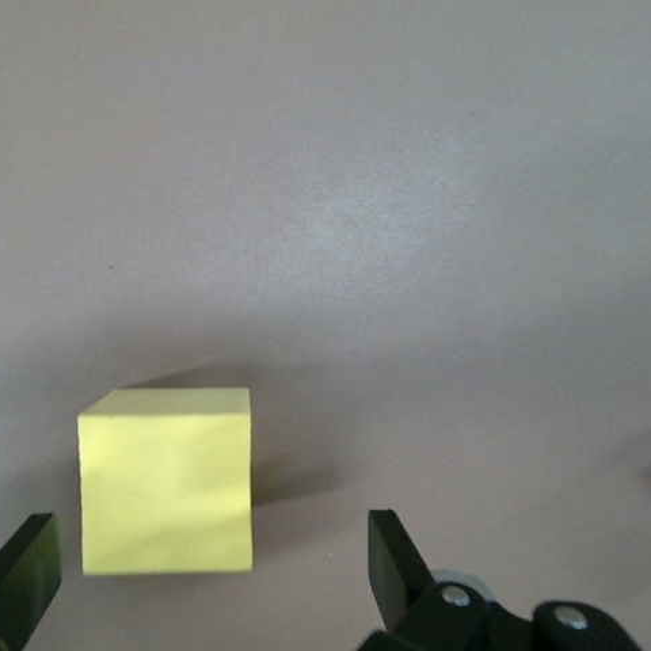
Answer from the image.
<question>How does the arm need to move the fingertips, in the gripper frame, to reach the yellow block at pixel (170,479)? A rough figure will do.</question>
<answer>Left 2 centimetres / up 0 centimetres / forward 3 centimetres.</answer>
